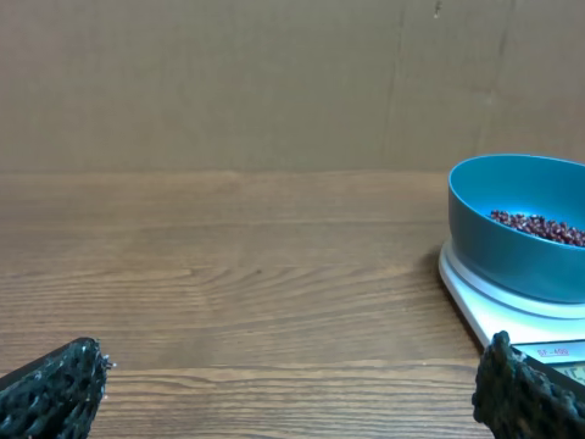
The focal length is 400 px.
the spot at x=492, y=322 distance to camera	30 centimeters
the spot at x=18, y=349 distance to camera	31 centimeters
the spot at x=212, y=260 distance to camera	41 centimeters
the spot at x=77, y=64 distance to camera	54 centimeters
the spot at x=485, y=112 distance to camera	58 centimeters
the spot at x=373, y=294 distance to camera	37 centimeters
